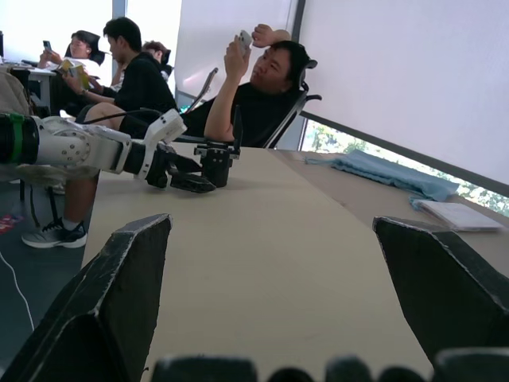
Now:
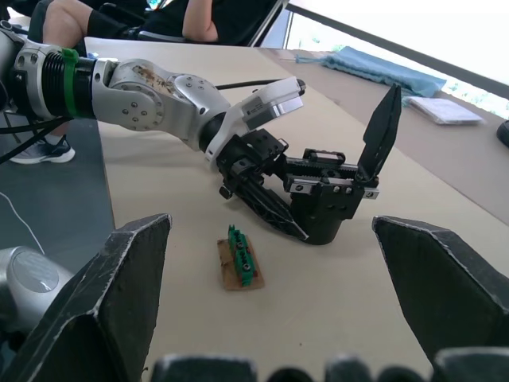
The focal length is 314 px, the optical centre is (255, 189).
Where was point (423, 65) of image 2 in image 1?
[435, 169]
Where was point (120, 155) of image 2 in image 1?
hidden
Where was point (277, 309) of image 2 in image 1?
out of view
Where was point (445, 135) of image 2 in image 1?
hidden
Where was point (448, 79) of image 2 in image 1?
[460, 183]
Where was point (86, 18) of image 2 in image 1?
[120, 119]
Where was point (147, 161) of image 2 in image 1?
hidden
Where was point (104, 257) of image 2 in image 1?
on the gripper
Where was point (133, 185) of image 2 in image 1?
hidden
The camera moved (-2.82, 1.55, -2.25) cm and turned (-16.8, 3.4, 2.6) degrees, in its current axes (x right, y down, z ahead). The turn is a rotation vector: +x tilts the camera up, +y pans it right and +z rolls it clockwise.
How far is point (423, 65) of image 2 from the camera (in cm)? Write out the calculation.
In image 1: (435, 169)
Lens distortion: small
Without the rotation = (435, 169) rotated by (16.8, -3.4, -2.6) degrees = (419, 66)
Shift in x = 419 - 423 = -4 px, too small to triangulate
Estimated depth: about 93.1 cm
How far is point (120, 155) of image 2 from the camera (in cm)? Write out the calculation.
In image 1: hidden, so can't triangulate
Estimated depth: about 32.8 cm
